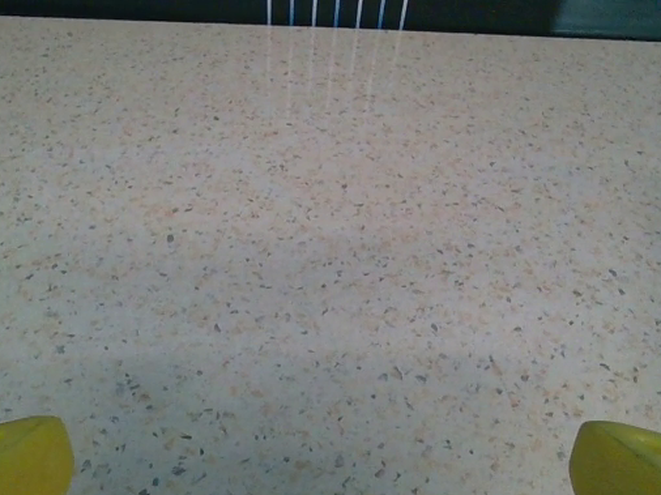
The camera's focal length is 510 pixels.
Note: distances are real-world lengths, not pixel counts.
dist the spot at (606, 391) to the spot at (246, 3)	380 millimetres
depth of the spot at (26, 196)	250 millimetres
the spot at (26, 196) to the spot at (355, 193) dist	168 millimetres
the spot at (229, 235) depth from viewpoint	242 millimetres
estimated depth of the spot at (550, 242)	258 millimetres
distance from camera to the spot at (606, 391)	200 millimetres
